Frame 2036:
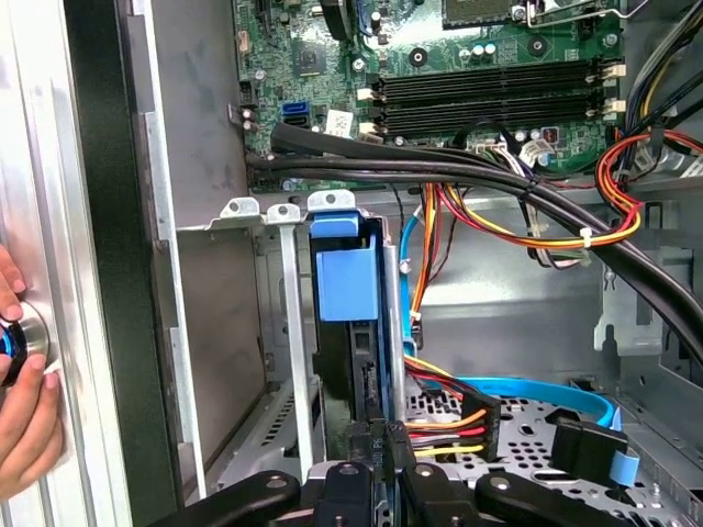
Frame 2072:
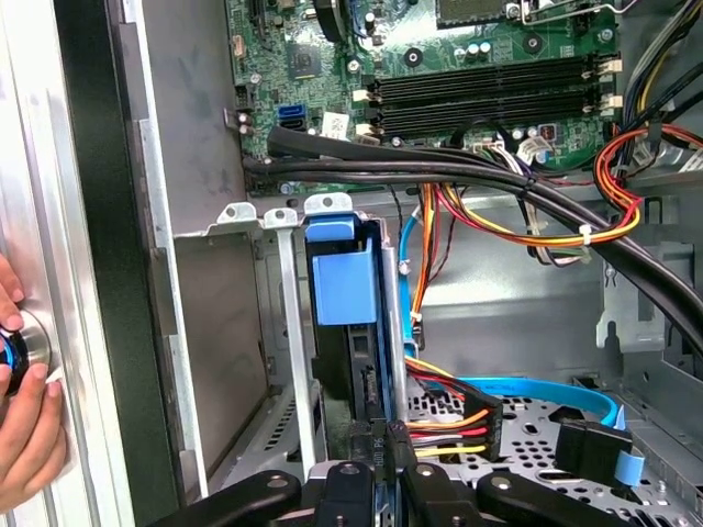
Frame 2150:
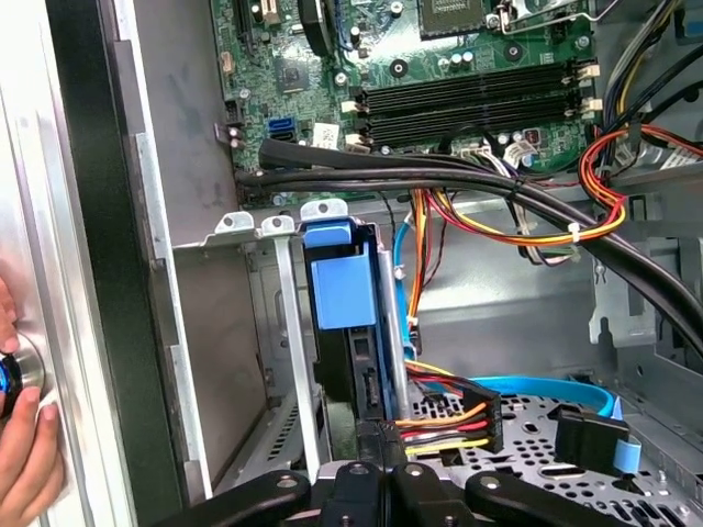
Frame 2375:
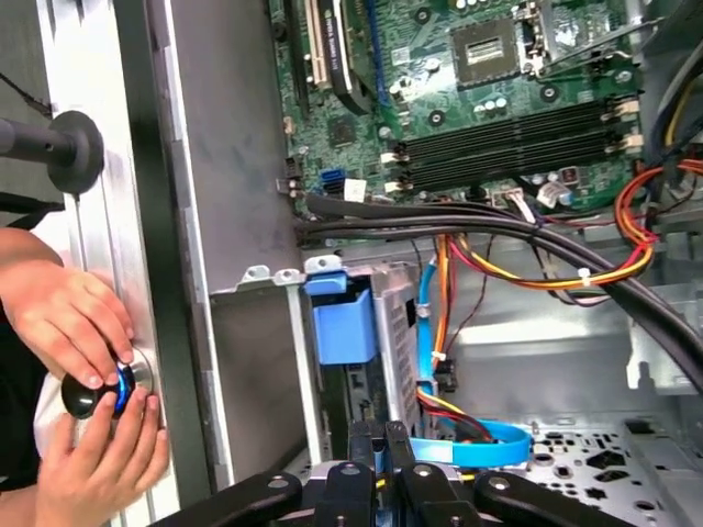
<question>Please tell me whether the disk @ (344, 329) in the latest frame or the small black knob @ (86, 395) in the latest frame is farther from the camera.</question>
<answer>the small black knob</answer>
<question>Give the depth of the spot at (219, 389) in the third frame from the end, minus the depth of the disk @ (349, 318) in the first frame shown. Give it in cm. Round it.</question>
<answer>7 cm</answer>
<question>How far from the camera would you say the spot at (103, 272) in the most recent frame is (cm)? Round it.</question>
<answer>approx. 44 cm</answer>
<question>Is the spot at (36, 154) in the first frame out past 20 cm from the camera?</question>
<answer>yep</answer>
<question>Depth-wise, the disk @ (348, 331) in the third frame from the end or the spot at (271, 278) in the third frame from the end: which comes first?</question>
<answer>the disk @ (348, 331) in the third frame from the end</answer>
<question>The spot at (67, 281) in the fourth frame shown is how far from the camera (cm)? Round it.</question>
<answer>approx. 42 cm</answer>
